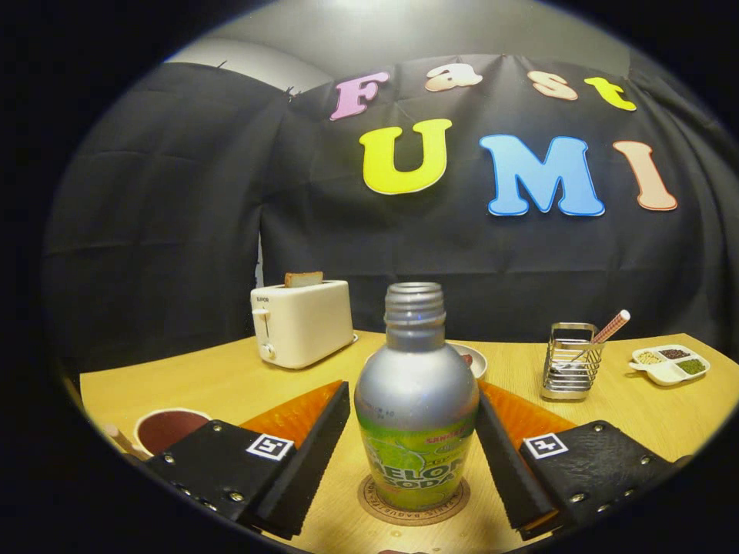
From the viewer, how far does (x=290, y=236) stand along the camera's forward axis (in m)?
0.952

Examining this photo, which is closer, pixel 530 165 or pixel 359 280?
pixel 530 165

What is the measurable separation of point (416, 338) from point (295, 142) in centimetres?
119.6

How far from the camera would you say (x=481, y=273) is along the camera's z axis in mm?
599

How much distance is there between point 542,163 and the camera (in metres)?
0.499

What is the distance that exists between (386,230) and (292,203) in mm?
455

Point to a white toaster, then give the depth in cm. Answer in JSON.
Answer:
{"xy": [302, 323], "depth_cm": 43.8}

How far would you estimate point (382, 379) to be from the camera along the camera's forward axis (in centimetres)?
10.5

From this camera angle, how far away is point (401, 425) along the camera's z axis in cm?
9.1

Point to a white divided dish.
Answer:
(671, 364)

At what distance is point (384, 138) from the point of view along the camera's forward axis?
739mm

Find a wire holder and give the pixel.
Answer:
[571,362]

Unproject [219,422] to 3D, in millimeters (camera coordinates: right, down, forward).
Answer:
(-70, 71, 78)

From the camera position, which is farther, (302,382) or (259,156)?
(259,156)

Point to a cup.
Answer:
[167, 430]

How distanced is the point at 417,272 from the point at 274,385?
1.605ft

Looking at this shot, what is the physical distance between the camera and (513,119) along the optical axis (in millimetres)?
526

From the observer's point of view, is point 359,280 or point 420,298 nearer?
point 420,298

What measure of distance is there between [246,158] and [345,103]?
20.54 inches

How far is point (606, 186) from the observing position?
405 millimetres

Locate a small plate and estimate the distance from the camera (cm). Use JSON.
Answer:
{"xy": [477, 358], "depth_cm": 33.7}

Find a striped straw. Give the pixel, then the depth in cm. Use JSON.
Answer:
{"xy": [610, 327], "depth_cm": 17.1}

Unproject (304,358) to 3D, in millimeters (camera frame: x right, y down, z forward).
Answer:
(-123, 170, 431)
